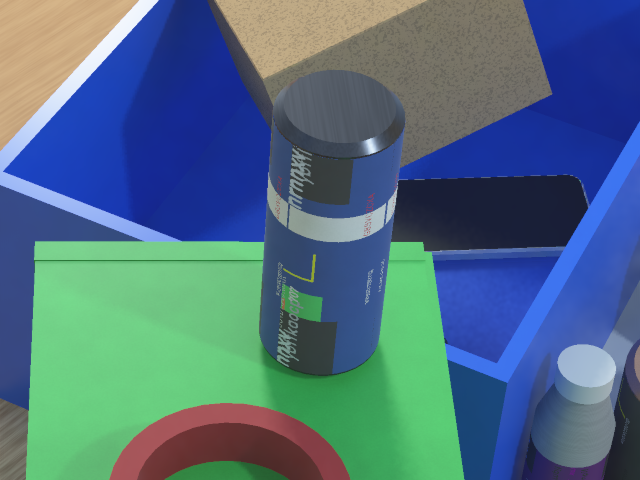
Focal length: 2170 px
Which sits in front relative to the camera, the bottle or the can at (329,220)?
That would be the can.

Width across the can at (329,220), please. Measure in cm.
About 5.2cm.

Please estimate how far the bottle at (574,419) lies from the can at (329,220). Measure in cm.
Somewhere around 29.5cm.

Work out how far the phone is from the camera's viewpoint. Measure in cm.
Looks like 137.3cm.

